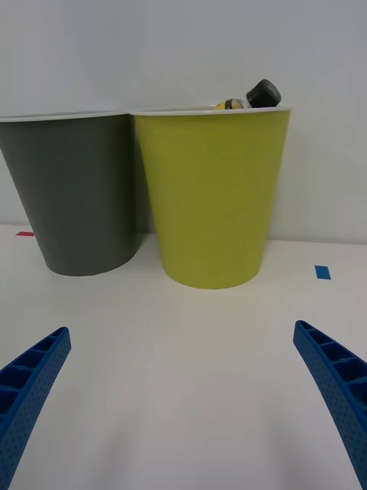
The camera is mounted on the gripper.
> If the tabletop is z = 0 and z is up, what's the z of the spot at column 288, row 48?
Its height is 11.8 inches.
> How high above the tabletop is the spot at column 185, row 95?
Its height is 9.7 inches.
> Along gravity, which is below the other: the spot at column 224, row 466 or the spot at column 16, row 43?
It's the spot at column 224, row 466.
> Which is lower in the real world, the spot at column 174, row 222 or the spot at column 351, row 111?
The spot at column 174, row 222 is lower.
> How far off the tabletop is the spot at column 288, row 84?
Its height is 10.0 inches.
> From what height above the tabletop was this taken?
It's 9.7 inches up.
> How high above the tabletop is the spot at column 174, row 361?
Its height is 0.0 inches.
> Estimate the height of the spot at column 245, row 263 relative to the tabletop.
It's 1.3 inches up.
